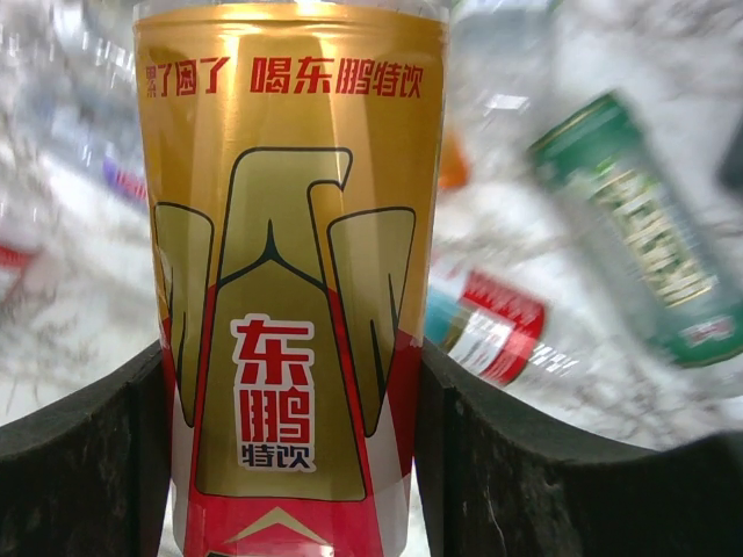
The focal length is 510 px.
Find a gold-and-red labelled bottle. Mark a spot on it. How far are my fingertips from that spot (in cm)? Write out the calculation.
Where the fingertips would meet: pixel (292, 344), depth ≈ 14.9 cm
Gold-and-red labelled bottle: pixel (289, 89), depth ≈ 8.7 cm
Forward = object depth - fingertip depth = 8.7 - 14.9 = -6.2 cm
Right of the fingertips ≈ 0.2 cm
Down from the fingertips ≈ -5.2 cm
Distance = sqrt(forward^2 + right^2 + down^2) = sqrt((-6.2)^2 + 0.2^2 + (-5.2)^2) = 8.1 cm
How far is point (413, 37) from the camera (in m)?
0.091
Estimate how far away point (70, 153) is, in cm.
39.9
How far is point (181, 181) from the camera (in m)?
0.095
